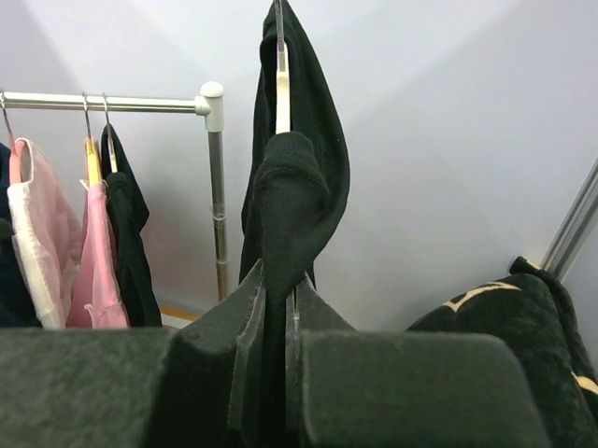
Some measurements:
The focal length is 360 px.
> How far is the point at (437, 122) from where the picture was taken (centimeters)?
59.3 cm
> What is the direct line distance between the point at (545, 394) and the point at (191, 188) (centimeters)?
67.9 cm
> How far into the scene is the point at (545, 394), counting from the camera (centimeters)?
40.6 cm
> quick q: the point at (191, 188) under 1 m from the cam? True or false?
true
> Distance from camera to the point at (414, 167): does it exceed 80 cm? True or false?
false
